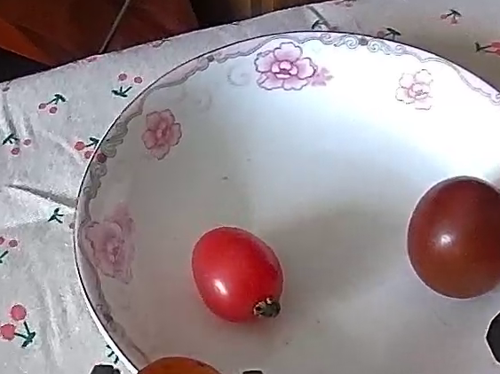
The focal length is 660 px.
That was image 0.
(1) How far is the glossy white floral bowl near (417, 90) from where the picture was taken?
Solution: roughly 10.4 in
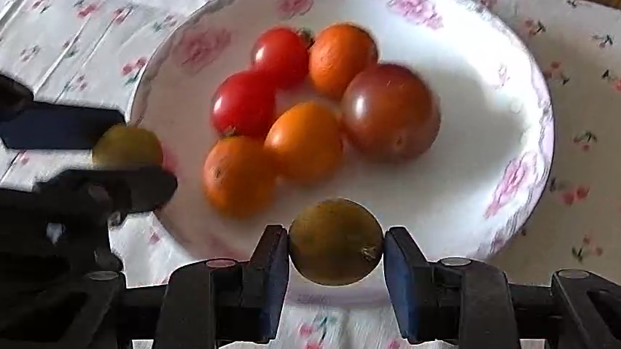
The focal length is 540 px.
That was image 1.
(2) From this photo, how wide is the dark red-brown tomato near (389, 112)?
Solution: roughly 1.6 in
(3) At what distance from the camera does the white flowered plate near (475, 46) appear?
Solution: roughly 10.2 in
